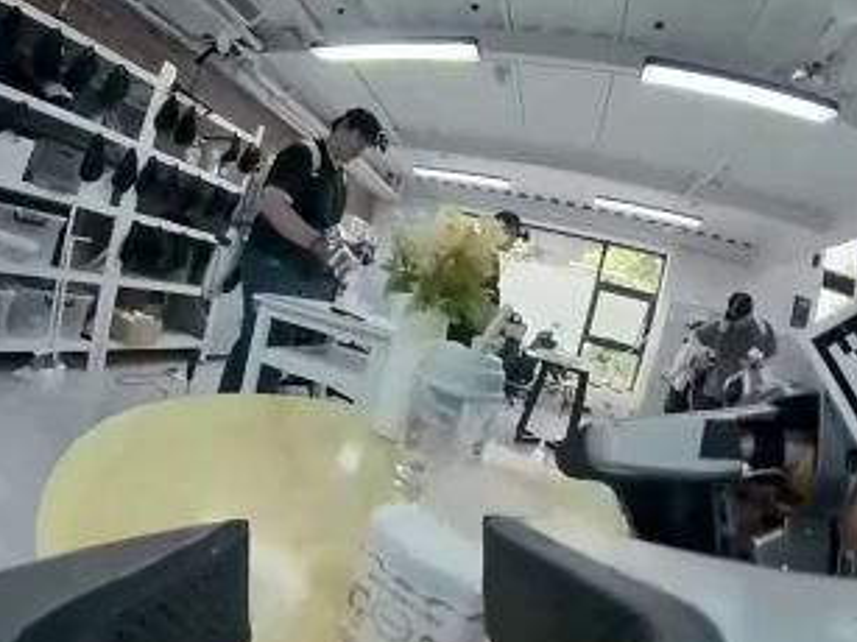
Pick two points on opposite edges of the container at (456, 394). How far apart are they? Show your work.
Actual size ≈ 8.6 cm
Edge pixels: (409, 409), (490, 432)
Size in pixels = √((490 − 409)² + (432 − 409)²) = 84 px
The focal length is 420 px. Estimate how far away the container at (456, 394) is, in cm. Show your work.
Distance from the camera = focal length × actual size ÷ size in pixels = 420 × 8.6 ÷ 84 = 43.0 cm
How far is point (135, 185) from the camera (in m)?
2.319
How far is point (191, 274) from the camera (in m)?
3.071
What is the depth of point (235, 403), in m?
0.526
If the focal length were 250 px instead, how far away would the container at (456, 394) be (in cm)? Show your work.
Distance from the camera = focal length × actual size ÷ size in pixels = 250 × 8.6 ÷ 84 = 25.6 cm
